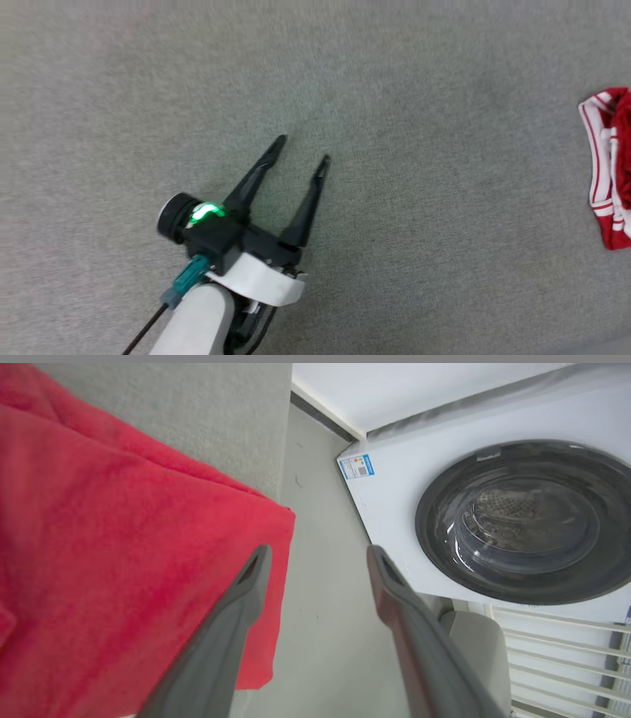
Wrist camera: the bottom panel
the depth at pixel <395, 496> (m)? Format: JSON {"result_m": 0.735}
Would pixel <186, 420> be farther from the viewpoint than pixel <551, 572>? Format: JSON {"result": false}
camera to pixel <409, 476> distance pls
Use m. Format: JSON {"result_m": 0.676}
How far does the camera sit from pixel <579, 474> (m)? Format: JSON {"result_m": 0.464}
Depth of pixel <454, 473> from the viewer (m)? Format: JSON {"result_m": 0.599}
the depth at pixel <577, 576> (m)? Format: JSON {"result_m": 0.545}
